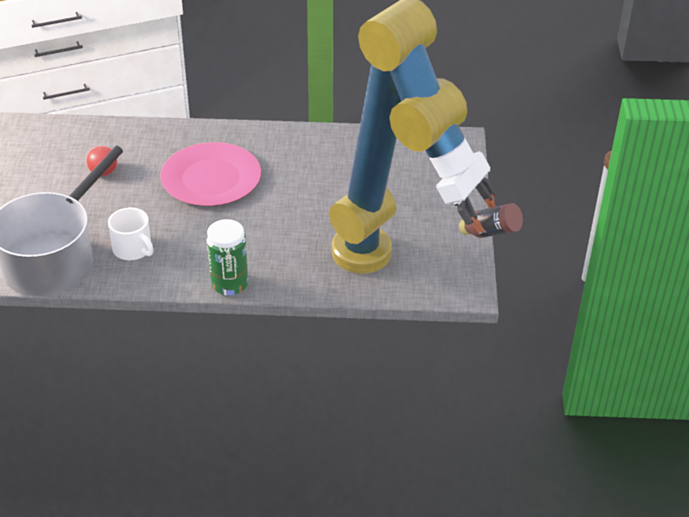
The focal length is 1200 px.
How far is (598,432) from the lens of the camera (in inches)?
124.07

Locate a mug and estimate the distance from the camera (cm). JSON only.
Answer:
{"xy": [130, 234], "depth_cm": 252.2}

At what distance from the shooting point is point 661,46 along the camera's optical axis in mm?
4380

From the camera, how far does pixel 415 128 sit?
2150mm

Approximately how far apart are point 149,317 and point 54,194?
3.092 ft

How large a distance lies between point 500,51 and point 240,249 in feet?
7.623

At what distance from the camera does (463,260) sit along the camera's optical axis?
2581 millimetres

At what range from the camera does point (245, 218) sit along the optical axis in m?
2.674

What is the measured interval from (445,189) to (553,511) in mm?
1127

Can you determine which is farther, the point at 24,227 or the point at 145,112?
the point at 145,112

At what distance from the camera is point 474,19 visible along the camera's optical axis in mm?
4631

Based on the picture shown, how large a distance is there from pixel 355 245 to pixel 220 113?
1767mm

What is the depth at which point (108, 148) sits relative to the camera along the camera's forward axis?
2758 mm

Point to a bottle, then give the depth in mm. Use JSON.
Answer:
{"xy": [495, 221], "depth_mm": 2219}

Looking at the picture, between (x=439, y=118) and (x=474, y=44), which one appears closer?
(x=439, y=118)

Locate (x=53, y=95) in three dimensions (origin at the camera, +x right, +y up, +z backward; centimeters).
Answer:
(-92.4, 51.8, -381.0)

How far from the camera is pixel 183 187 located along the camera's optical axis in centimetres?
274.0

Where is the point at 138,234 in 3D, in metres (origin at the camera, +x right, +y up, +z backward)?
(-0.434, 0.051, -2.533)

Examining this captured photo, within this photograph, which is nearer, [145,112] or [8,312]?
[8,312]
